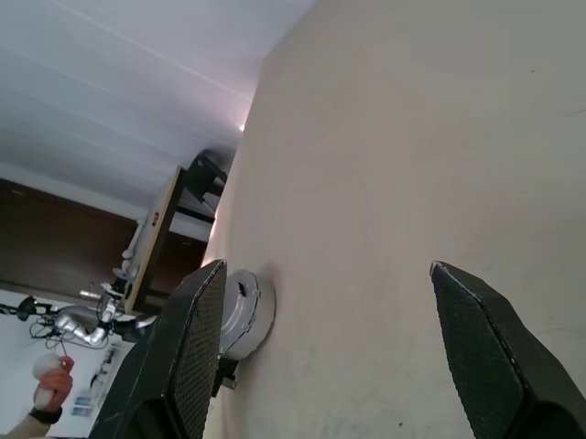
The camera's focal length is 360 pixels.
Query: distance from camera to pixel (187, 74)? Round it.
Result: 95 cm
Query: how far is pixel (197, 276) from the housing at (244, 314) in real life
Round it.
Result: 28 cm
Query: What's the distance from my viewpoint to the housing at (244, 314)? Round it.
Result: 36 cm
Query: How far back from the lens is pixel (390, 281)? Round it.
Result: 23 cm
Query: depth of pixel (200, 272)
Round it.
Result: 10 cm
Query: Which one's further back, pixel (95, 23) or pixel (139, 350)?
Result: Pixel (95, 23)
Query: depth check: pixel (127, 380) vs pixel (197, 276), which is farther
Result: Pixel (197, 276)
